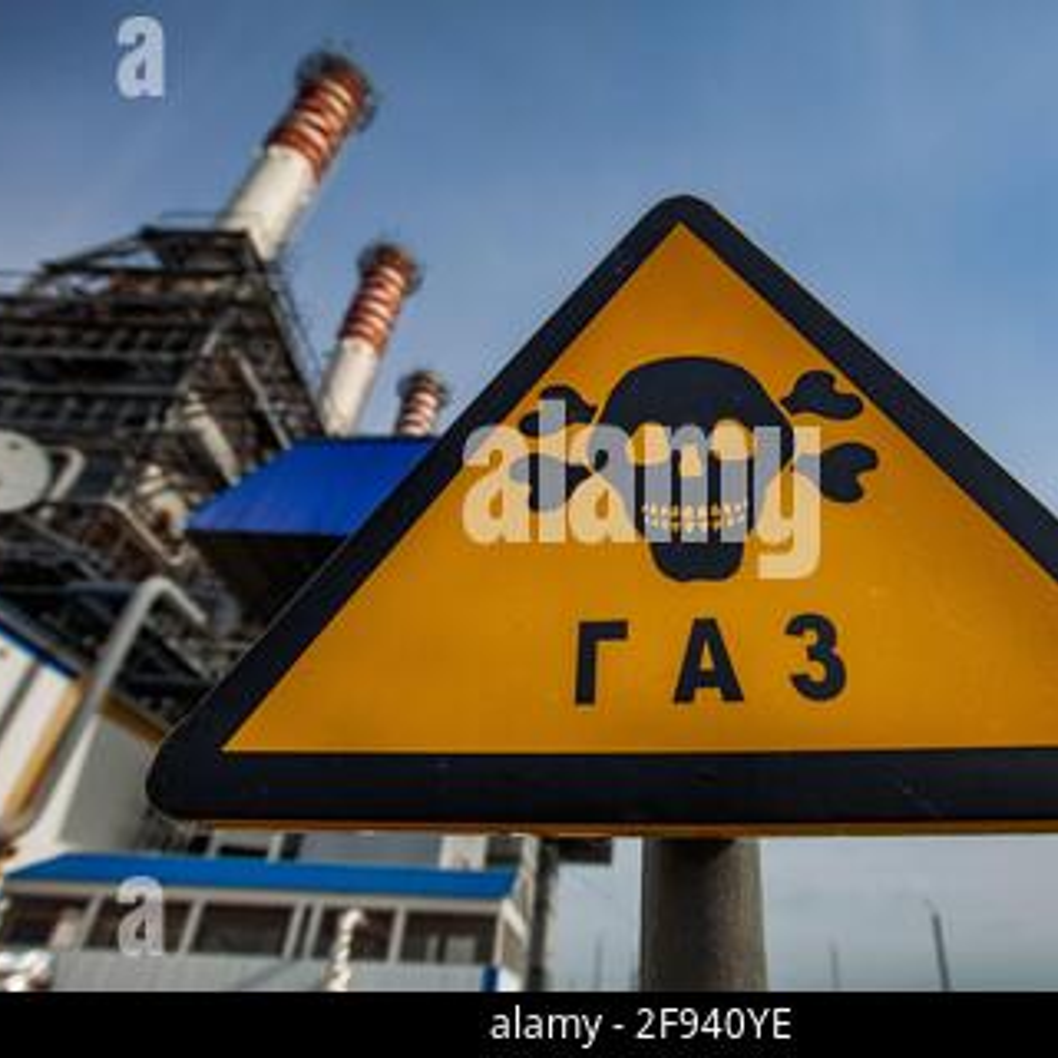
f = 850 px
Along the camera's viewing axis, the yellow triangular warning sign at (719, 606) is 15 inches out.
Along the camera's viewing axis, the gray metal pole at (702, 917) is 15 inches out.
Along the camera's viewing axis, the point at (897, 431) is 17 inches out.
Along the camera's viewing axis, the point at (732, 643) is 15 inches out.
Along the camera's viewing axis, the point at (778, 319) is 19 inches out.
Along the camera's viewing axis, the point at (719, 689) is 14 inches out.
